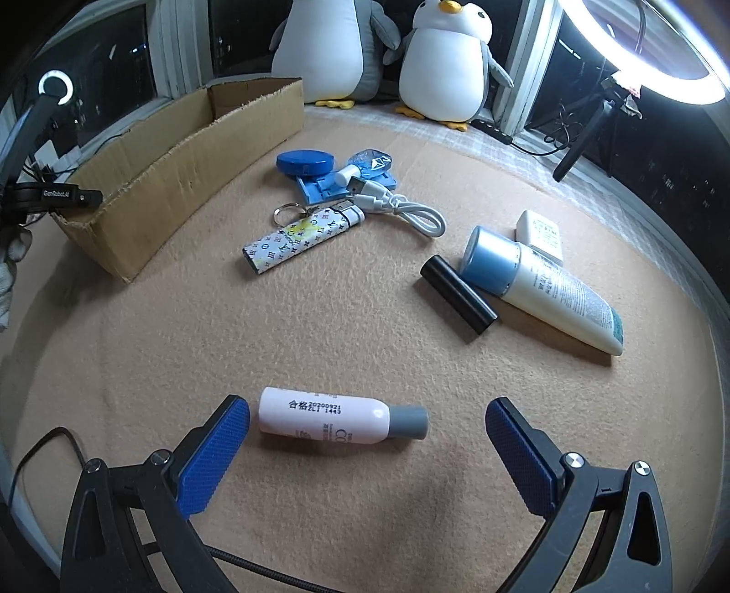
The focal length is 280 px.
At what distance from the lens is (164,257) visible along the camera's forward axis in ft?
0.527

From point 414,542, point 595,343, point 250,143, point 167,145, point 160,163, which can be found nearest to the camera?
point 414,542

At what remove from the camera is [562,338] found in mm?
156

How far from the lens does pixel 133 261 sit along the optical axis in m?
0.137

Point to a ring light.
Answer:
[647,49]

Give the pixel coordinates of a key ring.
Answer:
(289, 214)

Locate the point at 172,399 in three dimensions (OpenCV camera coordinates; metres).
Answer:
(-0.101, 0.043, 0.116)

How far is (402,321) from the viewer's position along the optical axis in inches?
5.97

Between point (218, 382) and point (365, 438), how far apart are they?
78 mm

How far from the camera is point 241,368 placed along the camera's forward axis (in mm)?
130

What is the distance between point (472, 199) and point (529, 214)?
2.16 inches

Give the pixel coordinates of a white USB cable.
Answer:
(402, 205)

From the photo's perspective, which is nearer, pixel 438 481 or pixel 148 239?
pixel 438 481

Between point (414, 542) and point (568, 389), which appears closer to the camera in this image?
point (414, 542)

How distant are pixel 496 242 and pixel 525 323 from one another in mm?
54

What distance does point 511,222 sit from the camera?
211mm

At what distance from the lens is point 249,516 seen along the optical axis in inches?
3.72

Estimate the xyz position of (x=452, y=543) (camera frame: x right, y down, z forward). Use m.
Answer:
(0.040, 0.105, 0.094)

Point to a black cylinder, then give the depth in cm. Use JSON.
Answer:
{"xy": [458, 294], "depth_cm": 14.9}

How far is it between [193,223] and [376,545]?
0.775 feet

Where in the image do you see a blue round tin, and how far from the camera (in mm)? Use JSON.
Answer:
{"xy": [304, 163], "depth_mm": 191}

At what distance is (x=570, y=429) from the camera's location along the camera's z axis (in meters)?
0.124

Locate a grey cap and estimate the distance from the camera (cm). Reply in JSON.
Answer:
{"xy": [409, 422], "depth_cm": 10.9}
